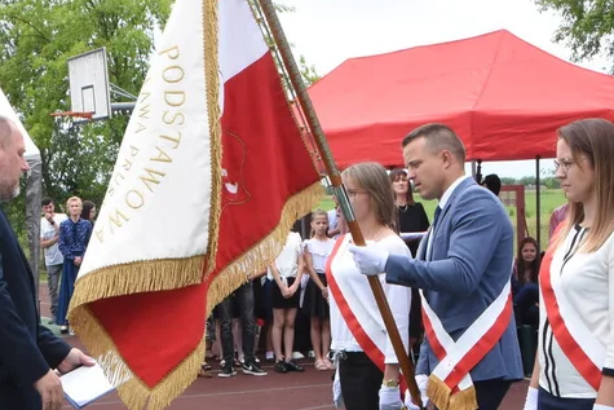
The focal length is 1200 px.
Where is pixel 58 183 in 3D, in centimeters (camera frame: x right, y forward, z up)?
(-695, 3331, 63)

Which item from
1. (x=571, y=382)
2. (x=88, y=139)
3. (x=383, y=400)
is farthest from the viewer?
(x=88, y=139)

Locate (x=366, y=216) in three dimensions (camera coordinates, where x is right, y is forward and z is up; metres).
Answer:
(0.24, 4.96, -0.05)

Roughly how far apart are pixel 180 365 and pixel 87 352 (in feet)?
1.27

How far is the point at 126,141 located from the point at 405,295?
1466mm

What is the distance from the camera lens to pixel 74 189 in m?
33.3

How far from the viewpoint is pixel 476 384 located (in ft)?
14.5

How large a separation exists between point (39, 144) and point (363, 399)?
91.5ft

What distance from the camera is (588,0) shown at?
31.3 m

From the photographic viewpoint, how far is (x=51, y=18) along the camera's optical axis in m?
32.0

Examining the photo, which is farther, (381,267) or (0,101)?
(0,101)

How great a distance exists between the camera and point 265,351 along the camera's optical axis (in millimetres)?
13418

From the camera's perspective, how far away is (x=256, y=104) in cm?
456

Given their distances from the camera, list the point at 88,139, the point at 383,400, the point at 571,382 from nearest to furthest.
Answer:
the point at 571,382 → the point at 383,400 → the point at 88,139

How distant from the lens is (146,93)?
4.43 metres

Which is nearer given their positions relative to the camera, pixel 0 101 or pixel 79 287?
pixel 79 287

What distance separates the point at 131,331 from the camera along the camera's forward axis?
14.2ft

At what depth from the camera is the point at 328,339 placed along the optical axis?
13.5m

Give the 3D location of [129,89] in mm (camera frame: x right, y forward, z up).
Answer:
(-4752, 32185, 3099)

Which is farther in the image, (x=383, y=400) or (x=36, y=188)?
(x=36, y=188)

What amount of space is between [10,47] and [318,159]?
3126 cm

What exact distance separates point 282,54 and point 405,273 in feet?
2.88

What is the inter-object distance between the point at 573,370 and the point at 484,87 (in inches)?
323
